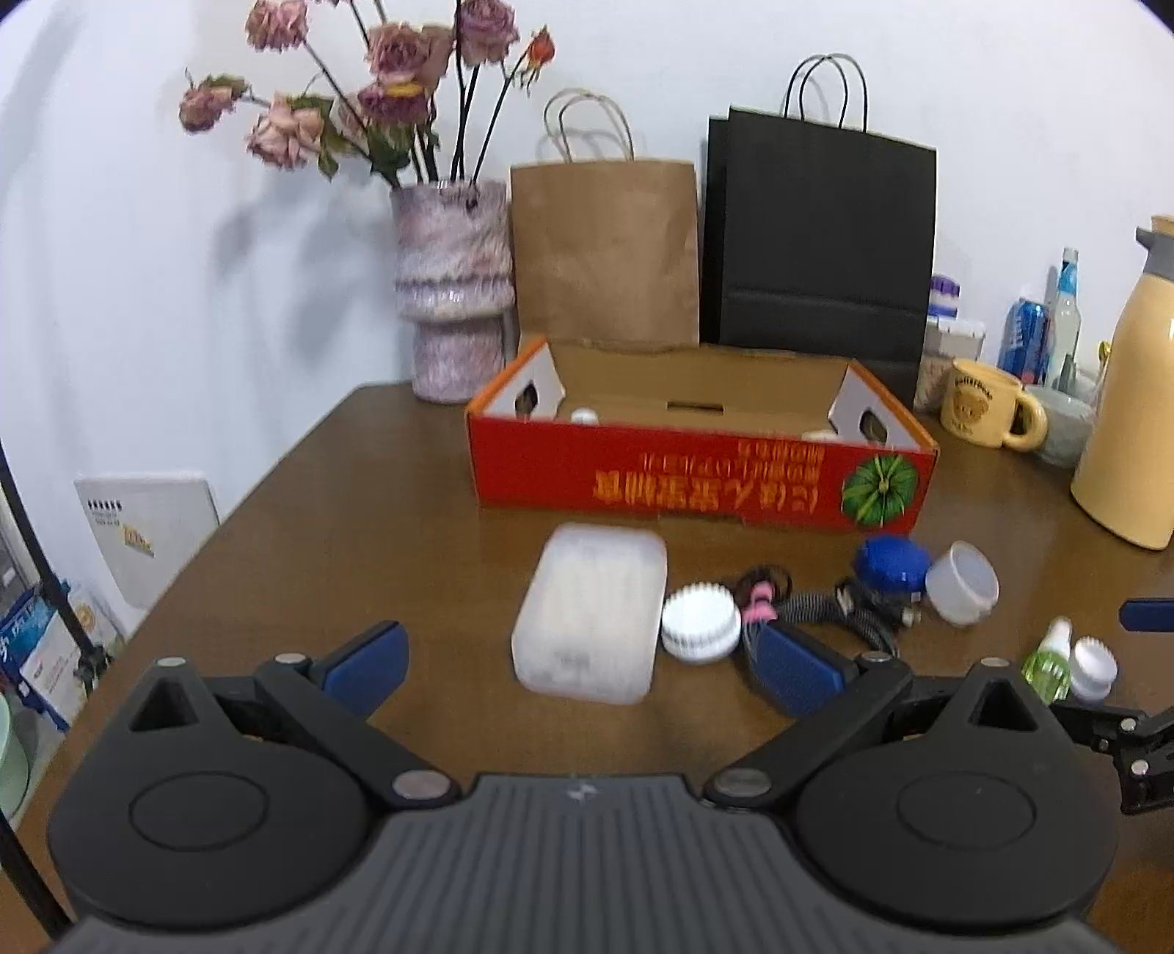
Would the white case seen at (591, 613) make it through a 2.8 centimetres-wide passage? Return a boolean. False
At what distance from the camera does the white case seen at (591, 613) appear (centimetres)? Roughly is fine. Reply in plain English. Looking through the camera, the white case seen at (591, 613) is about 24 centimetres away.
